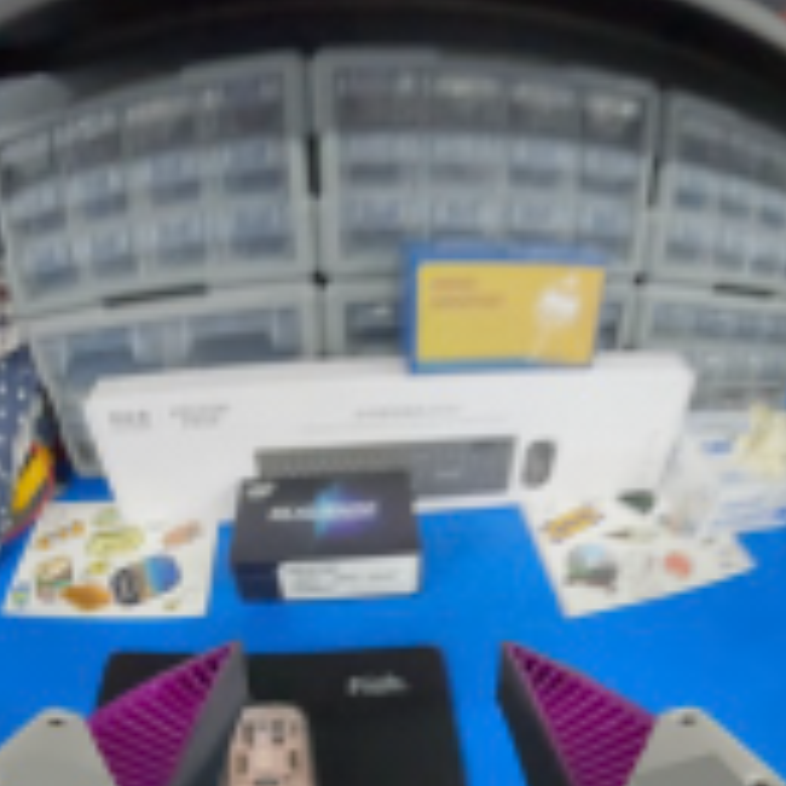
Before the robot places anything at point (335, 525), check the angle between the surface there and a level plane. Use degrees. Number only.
4
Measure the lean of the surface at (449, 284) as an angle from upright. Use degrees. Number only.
2
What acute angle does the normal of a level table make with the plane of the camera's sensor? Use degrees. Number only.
31
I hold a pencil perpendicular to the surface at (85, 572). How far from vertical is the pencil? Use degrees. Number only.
1
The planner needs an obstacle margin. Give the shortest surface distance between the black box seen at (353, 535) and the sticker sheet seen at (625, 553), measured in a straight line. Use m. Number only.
0.112
